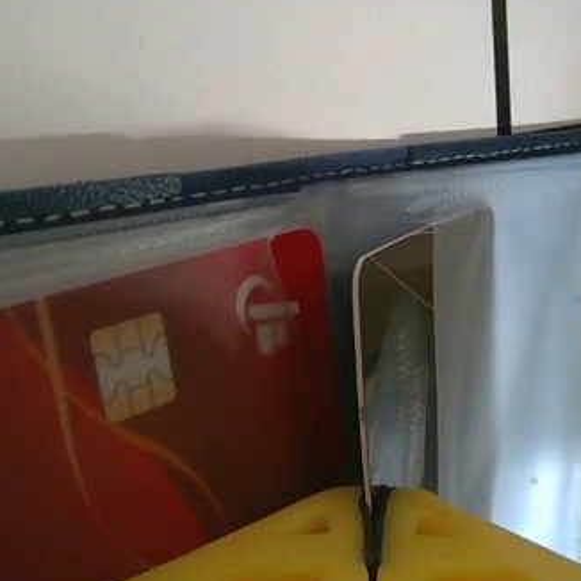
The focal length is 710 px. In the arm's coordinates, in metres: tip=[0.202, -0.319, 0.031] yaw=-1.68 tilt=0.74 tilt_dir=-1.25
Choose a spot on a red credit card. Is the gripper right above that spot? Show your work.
Red credit card: at (66, 444)
Going straight down, the gripper lands at: (316, 488)
Gap right in the image ≈ -0.034 m
Gap up in the image ≈ 0.016 m
Image right, in the arm's axes = (cos(yaw), sin(yaw)) = (cos(-1.68), sin(-1.68)) = (-0.109, -0.994)
Image up, in the arm's axes = (-sin(yaw), cos(yaw)) = (0.994, -0.109)
Move = gap right × image right + gap up × image up = -0.034 × (-0.109, -0.994) + 0.016 × (0.994, -0.109) = (0.020, 0.032) m
Goal = tip + move = (0.202, -0.319) + (0.020, 0.032) = (0.222, -0.287) m
Distance to move = √(0.020² + 0.032²) = 0.038 m
Lined up (within 0.02 m)? 0.038 ≥ 0.02, so no
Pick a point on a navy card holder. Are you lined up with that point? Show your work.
Navy card holder: at (245, 177)
Going straight down, the gripper lands at: (316, 488)
Gap right in the image ≈ -0.006 m
Gap up in the image ≈ 0.046 m
Image right, in the arm's axes = (cos(yaw), sin(yaw)) = (cos(-1.68), sin(-1.68)) = (-0.109, -0.994)
Image up, in the arm's axes = (-sin(yaw), cos(yaw)) = (0.994, -0.109)
Move = gap right × image right + gap up × image up = -0.006 × (-0.109, -0.994) + 0.046 × (0.994, -0.109) = (0.046, 0.001) m
Goal = tip + move = (0.202, -0.319) + (0.046, 0.001) = (0.248, -0.318) m
Distance to move = √(0.046² + 0.001²) = 0.046 m
Lined up (within 0.02 m)? 0.046 ≥ 0.02, so no
